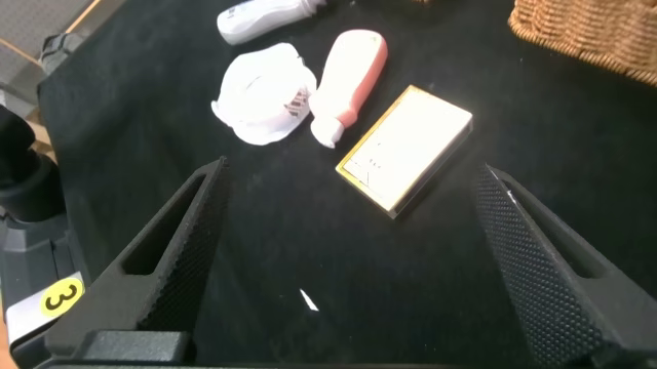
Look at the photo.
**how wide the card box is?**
6.5 cm

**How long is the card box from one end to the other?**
9.5 cm

